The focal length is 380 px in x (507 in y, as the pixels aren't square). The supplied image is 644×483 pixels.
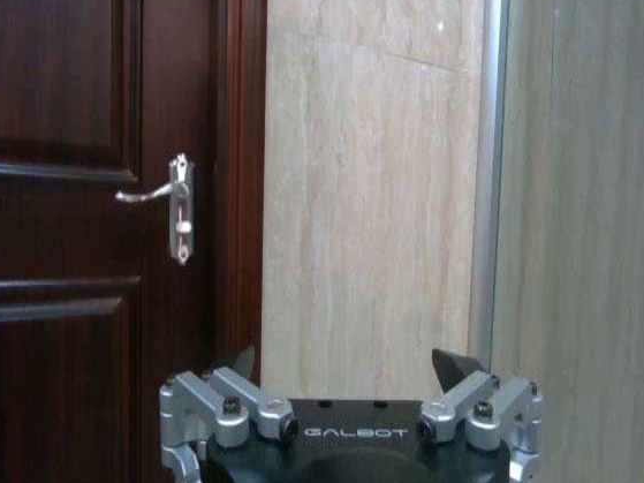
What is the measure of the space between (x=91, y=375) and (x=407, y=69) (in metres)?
0.71

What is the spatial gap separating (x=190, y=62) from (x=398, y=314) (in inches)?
20.99

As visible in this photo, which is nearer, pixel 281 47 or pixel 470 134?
pixel 281 47

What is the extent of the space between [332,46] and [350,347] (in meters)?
0.42

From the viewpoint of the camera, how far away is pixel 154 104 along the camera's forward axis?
65.5 centimetres

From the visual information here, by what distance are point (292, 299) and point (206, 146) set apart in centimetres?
25.8

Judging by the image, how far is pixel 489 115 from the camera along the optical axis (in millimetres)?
811

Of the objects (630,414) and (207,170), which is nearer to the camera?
(207,170)

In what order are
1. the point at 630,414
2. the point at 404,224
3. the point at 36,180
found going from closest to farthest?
the point at 36,180 → the point at 404,224 → the point at 630,414

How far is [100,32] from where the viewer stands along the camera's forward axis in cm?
62.5

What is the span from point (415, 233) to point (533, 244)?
30.0cm

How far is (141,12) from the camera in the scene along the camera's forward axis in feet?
2.11

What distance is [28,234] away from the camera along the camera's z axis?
1.958 ft

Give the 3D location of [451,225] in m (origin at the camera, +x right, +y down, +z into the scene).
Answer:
(0.278, -0.026, 0.806)

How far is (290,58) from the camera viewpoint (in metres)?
0.64

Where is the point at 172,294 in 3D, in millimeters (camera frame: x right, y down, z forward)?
(-271, 71, 679)

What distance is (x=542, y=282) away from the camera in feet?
2.83

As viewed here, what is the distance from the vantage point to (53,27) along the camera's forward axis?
601mm

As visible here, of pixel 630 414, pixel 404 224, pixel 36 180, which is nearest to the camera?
pixel 36 180

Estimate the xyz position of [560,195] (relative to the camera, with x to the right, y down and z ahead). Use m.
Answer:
(0.555, -0.081, 0.863)

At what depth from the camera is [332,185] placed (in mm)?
689

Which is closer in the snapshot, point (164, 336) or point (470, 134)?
point (164, 336)

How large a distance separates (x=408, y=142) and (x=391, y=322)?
0.896 feet
